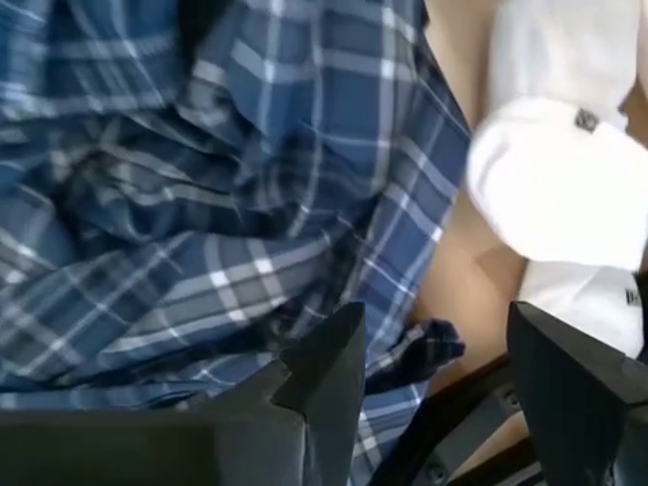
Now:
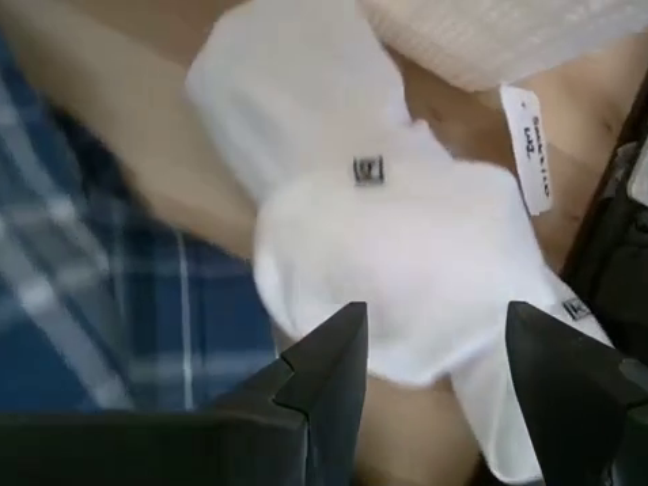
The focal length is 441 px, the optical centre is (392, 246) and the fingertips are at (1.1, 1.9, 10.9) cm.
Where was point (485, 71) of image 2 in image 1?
out of view
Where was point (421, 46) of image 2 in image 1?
out of view
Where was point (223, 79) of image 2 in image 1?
[531, 11]
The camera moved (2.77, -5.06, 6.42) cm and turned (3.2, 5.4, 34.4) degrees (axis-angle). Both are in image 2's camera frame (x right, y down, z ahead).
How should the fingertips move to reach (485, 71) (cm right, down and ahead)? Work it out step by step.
In image 1: out of view, so can't triangulate
Depth ≈ 15.0 cm
Right of the camera = (x - centre x) * depth / focal length = (485 - 392) * 15.0 / 441 = 3.2 cm
Down from the camera = (y - centre y) * depth / focal length = (71 - 246) * 15.0 / 441 = -6.0 cm
Offset = (right, down, depth) - fingertips = (3.2, -6.0, 15.0) - (1.1, 1.9, 10.9) = (2.1, -7.9, 4.1) cm
Would the fingertips close on that exact spot? no
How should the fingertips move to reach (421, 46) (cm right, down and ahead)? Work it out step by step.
In image 1: out of view, so can't triangulate
Depth ≈ 15.4 cm
Right of the camera = (x - centre x) * depth / focal length = (421 - 392) * 15.4 / 441 = 1.0 cm
Down from the camera = (y - centre y) * depth / focal length = (46 - 246) * 15.4 / 441 = -7.0 cm
Offset = (right, down, depth) - fingertips = (1.0, -7.0, 15.4) - (1.1, 1.9, 10.9) = (-0.1, -8.9, 4.5) cm
Would the fingertips close on that exact spot? no
